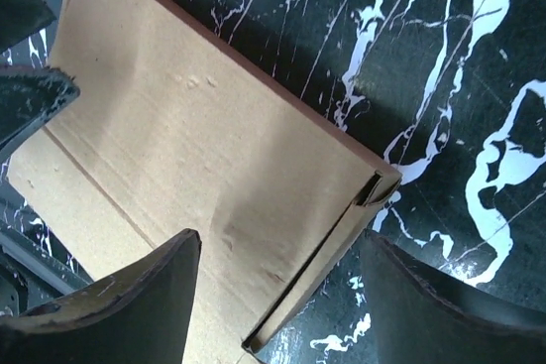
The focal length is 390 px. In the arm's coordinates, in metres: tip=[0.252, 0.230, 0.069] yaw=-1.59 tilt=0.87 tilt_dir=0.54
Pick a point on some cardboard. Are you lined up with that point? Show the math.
Cardboard: at (178, 137)
Where the gripper would land if lowered vertically: (280, 241)
Gap right in the picture ≈ -0.050 m
Gap up in the picture ≈ 0.039 m
Picture right, in the arm's axes = (cos(yaw), sin(yaw)) = (cos(-1.59), sin(-1.59)) = (-0.019, -1.000)
Picture up, in the arm's axes = (-sin(yaw), cos(yaw)) = (1.000, -0.019)
Move = gap right × picture right + gap up × picture up = -0.050 × (-0.019, -1.000) + 0.039 × (1.000, -0.019) = (0.040, 0.049) m
Target = tip + move = (0.252, 0.230) + (0.040, 0.049) = (0.292, 0.279) m
Length of the move = √(0.040² + 0.049²) = 0.063 m
Lined up (within 0.02 m)? 0.063 ≥ 0.02, so no
